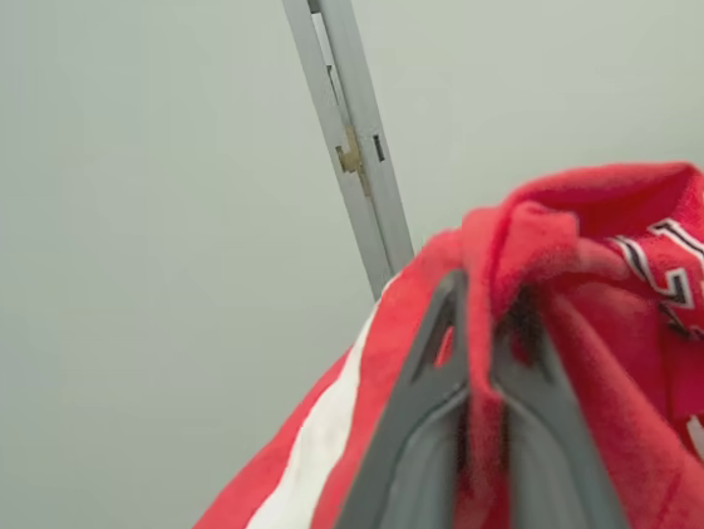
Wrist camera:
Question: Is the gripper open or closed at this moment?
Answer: The gripper is closed on a fold of material.

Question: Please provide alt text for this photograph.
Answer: A grey gripper holds up a red garment with a white stripe in front of pale panels and a slotted metal post.

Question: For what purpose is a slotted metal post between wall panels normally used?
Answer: It is normally used to join and support the panels of a partition.

Question: Depth reading at the panel post at x=323, y=52, in millimetres? Just the number.
Answer: 764

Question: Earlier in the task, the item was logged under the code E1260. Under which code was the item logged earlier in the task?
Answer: Code E1260

Question: Distance of point x=5, y=402 from the lens, in millimetres? Just the number.
Answer: 675

